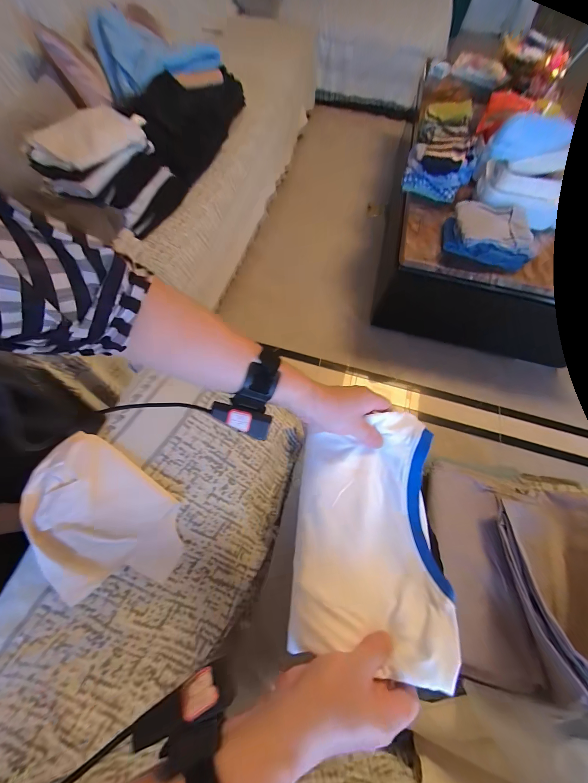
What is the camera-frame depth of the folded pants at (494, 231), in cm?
96.8
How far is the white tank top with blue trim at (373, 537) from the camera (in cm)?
31.9
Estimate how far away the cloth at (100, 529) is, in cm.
46.2
